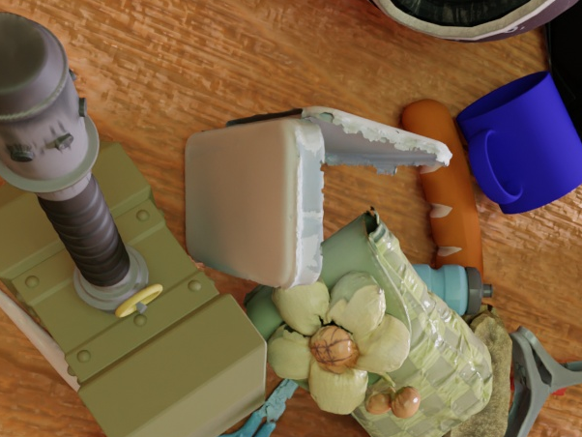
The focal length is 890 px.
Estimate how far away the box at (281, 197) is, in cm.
55.7
